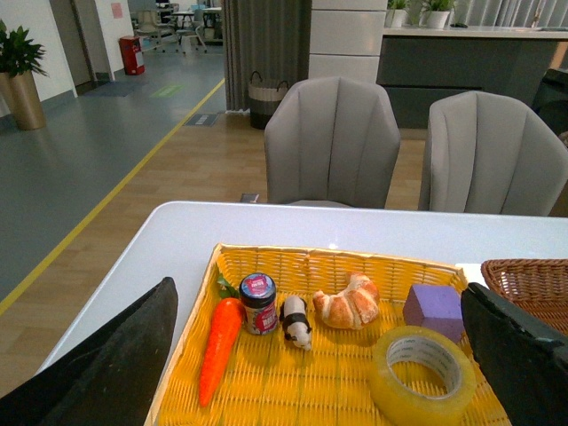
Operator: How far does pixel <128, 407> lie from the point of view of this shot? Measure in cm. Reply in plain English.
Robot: Looking through the camera, pixel <128, 407> is about 7.6 cm away.
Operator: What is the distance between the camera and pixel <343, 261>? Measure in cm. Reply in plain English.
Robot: The image puts pixel <343, 261> at a depth of 55.0 cm.
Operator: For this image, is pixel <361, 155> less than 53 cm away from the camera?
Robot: no
